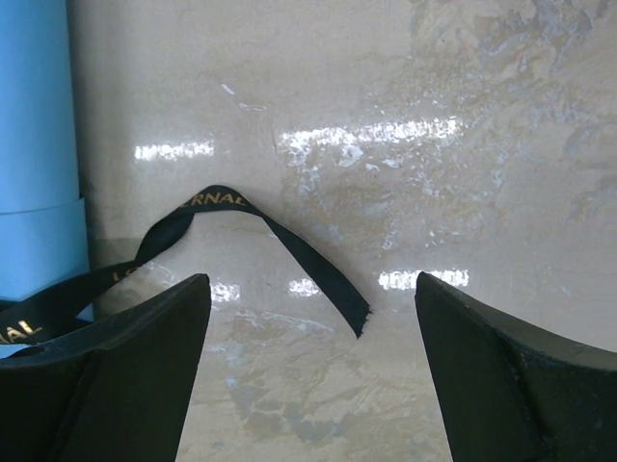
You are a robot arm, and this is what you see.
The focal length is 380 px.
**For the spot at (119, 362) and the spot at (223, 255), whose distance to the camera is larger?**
the spot at (223, 255)

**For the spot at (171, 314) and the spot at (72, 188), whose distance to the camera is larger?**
the spot at (72, 188)

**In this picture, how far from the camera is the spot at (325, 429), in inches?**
10.9in

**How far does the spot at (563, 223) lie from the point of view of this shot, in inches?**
9.6in

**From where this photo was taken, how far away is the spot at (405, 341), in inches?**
10.3in

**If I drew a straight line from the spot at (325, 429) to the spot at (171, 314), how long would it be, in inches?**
8.3in

